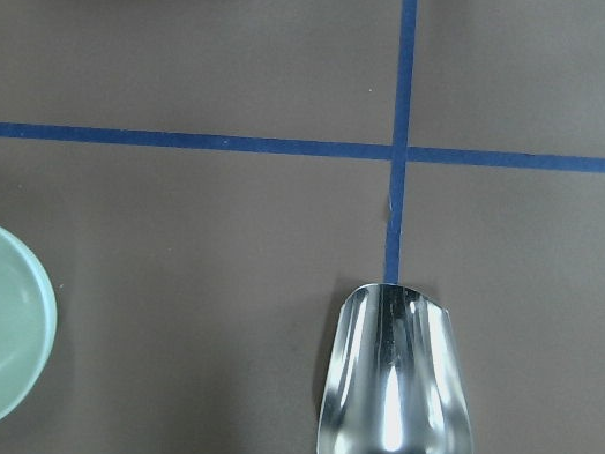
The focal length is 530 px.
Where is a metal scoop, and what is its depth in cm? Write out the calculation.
Position in the image: (395, 409)
Opposite edges: (322, 395), (463, 395)
Size in pixels = 463 - 322 = 141 px
Actual size: about 9.1 cm
Distance from the camera = focal length * actual size / size in pixels = 530 * 9.1 / 141 = 34.2 cm
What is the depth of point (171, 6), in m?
0.36
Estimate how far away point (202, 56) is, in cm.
36.0
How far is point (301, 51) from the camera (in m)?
0.36
